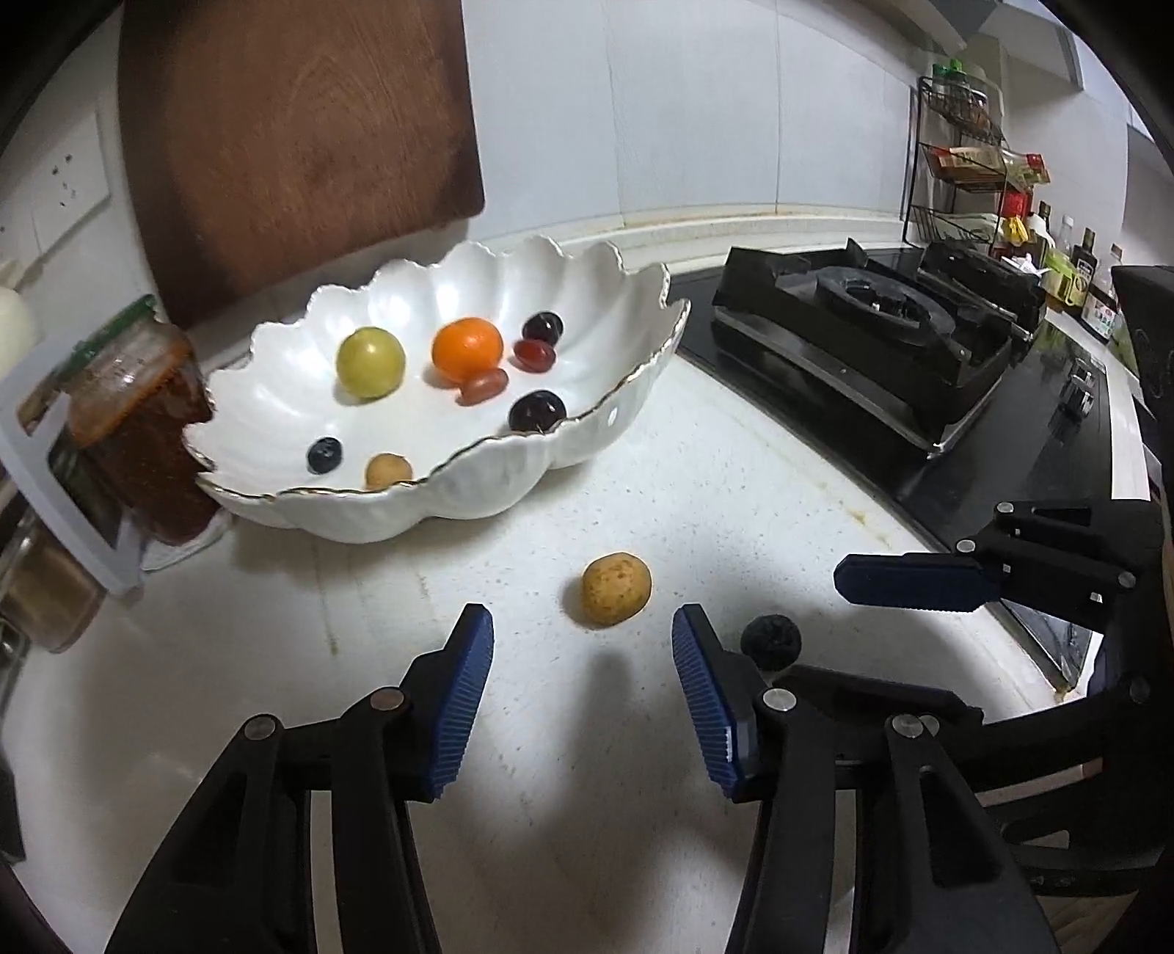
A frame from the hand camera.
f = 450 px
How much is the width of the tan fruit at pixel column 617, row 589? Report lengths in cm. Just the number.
2.7
